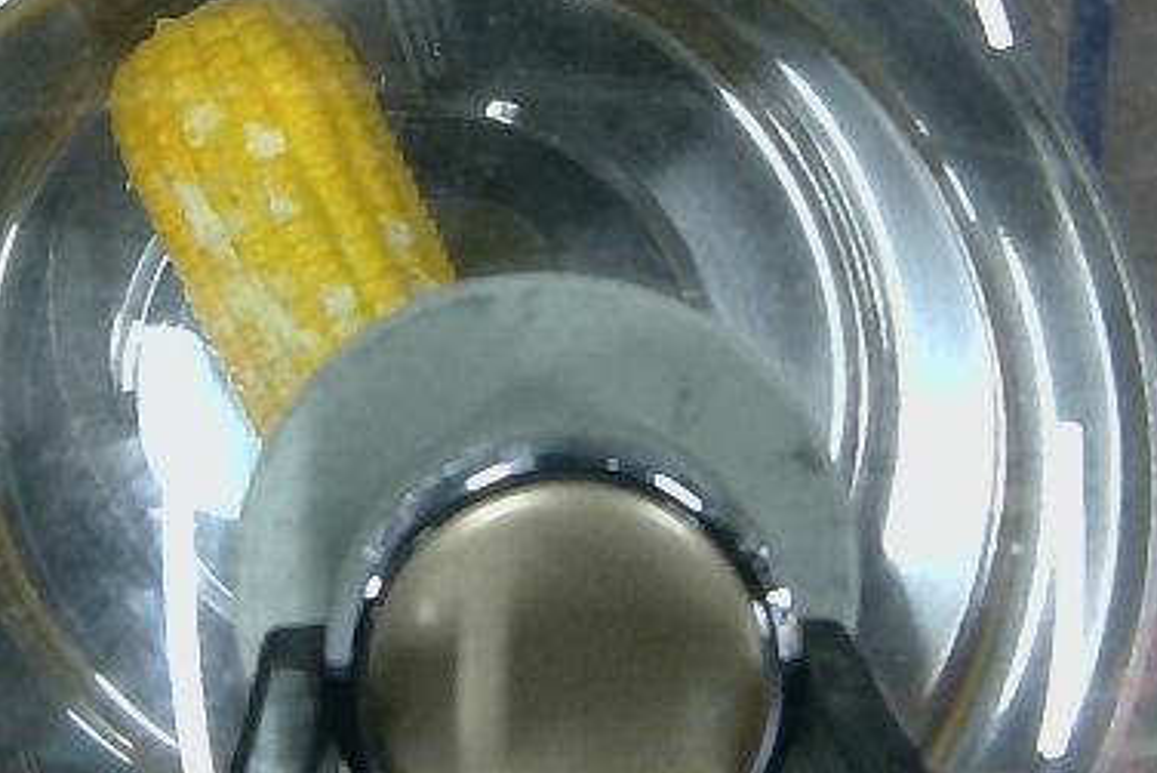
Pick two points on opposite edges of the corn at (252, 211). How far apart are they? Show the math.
Physical size ≈ 4.6 cm
Edges: (169, 251), (394, 144)
Size in pixels = √((394 - 169)² + (251 - 144)²) = 249 px
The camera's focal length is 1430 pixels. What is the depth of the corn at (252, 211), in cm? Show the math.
Distance = focal length · physical size / size in pixels = 1430 · 4.6 / 249 = 26.4 cm
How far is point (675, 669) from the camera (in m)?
0.131
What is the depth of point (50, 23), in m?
0.220
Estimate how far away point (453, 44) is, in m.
0.268
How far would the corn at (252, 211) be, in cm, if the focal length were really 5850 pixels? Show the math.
Distance = focal length · physical size / size in pixels = 5850 · 4.6 / 249 = 108.1 cm
